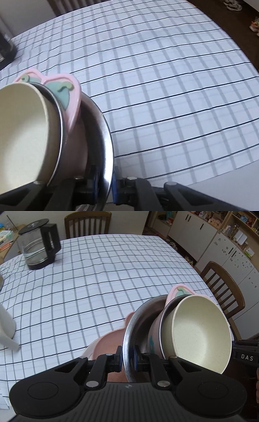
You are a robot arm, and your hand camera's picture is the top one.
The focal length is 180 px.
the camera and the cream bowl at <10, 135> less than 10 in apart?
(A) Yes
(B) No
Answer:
A
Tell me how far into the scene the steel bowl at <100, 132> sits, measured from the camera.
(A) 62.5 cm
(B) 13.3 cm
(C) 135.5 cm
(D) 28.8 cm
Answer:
B
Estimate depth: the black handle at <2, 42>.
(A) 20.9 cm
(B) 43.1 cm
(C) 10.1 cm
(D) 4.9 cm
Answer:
B
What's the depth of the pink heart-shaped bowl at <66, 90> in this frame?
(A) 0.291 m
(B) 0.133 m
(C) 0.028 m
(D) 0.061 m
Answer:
B
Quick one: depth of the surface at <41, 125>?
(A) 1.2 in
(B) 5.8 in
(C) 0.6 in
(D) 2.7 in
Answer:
B
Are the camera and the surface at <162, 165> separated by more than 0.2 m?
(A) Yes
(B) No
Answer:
A
